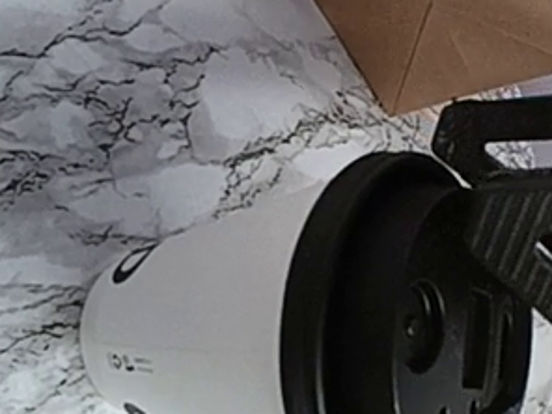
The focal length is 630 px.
Question: is the surface at <370, 364> further away than 54 millimetres from cam
(Y/N)
Answer: Y.

Question: I'd like to know which is nearer the camera: the surface at <254, 140> or the surface at <202, 291>. Answer in a sentence.
Answer: Comparing the surface at <254, 140> with the surface at <202, 291>, the nearer to the camera is the surface at <202, 291>.

Question: How far does the surface at <198, 36> lie from the point of view of this shot? Answer in a sentence.
Answer: From the look of it, the surface at <198, 36> is 266 millimetres from the camera.

Question: From where this photo was taken, how far away is the surface at <500, 388>? Answer in a sentence.
Answer: The depth at the surface at <500, 388> is 153 millimetres.

